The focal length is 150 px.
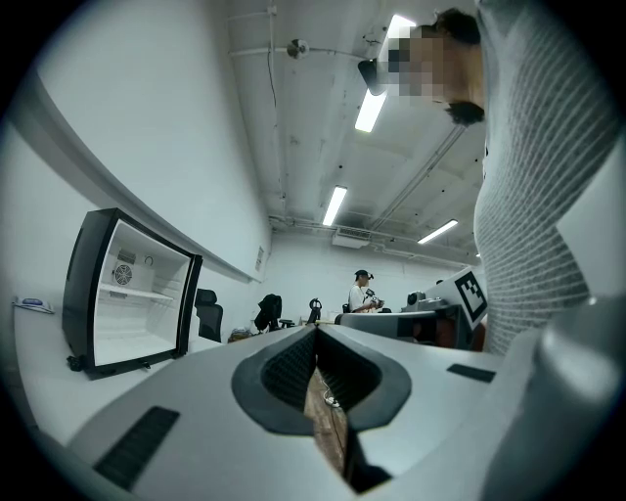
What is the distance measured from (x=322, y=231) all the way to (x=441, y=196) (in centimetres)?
304.2

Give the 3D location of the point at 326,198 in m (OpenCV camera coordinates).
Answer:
(0.291, -1.112, 3.043)

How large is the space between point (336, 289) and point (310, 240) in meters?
1.550

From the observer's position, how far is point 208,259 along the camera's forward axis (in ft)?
5.477

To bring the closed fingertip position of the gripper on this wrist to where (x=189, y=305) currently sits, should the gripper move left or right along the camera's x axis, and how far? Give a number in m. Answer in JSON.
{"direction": "left", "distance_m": 0.555}

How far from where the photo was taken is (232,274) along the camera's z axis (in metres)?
2.313

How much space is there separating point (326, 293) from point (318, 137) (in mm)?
3372

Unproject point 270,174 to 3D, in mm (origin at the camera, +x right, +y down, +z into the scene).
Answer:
(-733, -1321, 2365)

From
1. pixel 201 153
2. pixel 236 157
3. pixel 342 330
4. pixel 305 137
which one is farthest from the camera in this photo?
pixel 305 137

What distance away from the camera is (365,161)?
217.8cm

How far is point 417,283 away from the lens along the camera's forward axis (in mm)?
4109

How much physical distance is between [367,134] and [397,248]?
10.659ft

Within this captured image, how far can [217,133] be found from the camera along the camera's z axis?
3.653 ft

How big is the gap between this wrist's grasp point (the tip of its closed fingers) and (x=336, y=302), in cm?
386.5

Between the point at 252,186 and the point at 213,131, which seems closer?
the point at 213,131

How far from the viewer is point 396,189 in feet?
8.486

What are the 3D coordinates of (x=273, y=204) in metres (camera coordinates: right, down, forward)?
(-0.852, -1.009, 3.086)

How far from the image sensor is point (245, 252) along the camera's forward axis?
8.028ft

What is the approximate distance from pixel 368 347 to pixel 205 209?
1708 mm

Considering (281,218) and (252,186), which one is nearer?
(252,186)

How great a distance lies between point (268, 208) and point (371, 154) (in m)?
2.364

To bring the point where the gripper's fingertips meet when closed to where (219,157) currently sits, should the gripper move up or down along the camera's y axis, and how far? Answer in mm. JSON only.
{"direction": "up", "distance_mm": 1053}

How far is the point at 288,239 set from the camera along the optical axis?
4.150 metres

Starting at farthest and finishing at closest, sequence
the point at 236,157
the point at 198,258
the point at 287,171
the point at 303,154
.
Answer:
1. the point at 287,171
2. the point at 303,154
3. the point at 236,157
4. the point at 198,258

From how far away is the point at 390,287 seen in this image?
3.982 meters

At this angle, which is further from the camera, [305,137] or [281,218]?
[281,218]

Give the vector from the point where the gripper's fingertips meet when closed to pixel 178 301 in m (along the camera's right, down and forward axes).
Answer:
(-0.590, 0.171, 0.382)
